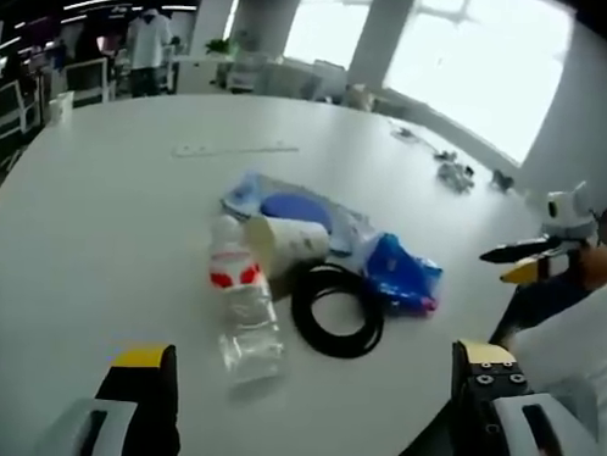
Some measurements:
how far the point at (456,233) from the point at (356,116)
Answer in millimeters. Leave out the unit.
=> 894
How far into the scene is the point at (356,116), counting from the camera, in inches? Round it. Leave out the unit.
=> 47
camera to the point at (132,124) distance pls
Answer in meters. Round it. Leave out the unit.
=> 0.55
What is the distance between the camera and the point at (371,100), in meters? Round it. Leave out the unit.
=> 2.07
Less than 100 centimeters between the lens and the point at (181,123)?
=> yes
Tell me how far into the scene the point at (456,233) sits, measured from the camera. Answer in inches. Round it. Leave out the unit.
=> 20
